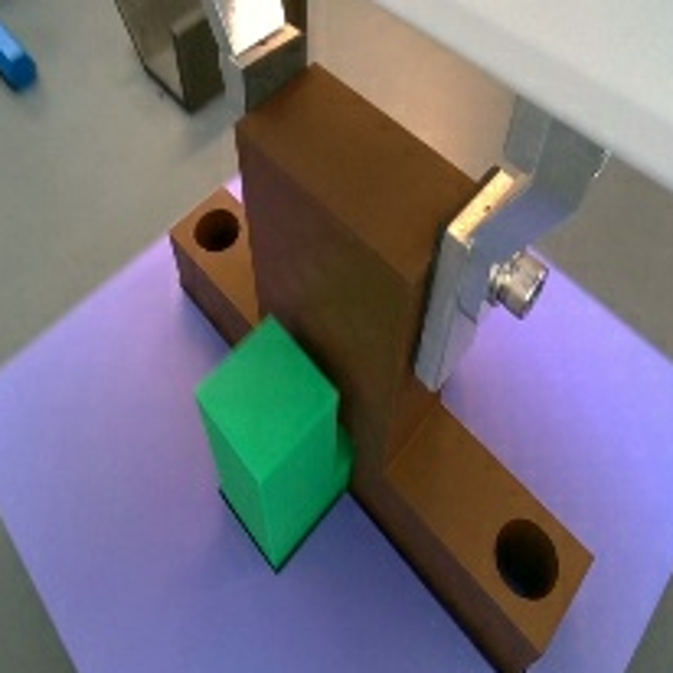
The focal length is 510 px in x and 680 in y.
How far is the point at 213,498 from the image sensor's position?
0.188m

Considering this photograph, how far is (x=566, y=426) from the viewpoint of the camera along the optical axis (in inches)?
8.15

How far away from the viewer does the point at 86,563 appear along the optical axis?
0.175 m

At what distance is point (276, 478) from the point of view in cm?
13.8

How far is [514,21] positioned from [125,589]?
17.1cm

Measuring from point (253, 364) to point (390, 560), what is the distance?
75 millimetres

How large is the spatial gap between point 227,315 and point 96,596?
0.312ft

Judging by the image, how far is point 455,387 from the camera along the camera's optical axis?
0.214 meters

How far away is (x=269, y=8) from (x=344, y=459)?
0.108 m

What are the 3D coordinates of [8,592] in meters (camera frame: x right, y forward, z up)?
(-0.149, 0.221, -0.087)

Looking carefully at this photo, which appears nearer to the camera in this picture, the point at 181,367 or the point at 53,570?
the point at 53,570

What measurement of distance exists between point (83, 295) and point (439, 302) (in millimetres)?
249

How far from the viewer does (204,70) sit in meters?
0.370

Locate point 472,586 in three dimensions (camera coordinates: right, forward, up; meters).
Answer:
(0.043, 0.162, -0.060)

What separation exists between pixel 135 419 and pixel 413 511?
11.3 centimetres

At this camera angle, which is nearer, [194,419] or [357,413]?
[357,413]

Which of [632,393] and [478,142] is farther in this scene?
[478,142]

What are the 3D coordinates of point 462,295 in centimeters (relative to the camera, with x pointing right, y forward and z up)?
(2.9, 11.8, 0.7)

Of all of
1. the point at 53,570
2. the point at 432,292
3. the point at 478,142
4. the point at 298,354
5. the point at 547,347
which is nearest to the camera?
the point at 432,292

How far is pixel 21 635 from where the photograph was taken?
213 millimetres

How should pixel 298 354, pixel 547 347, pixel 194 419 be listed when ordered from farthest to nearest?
pixel 547 347 > pixel 194 419 > pixel 298 354

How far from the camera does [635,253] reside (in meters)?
0.326

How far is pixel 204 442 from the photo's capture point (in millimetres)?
198
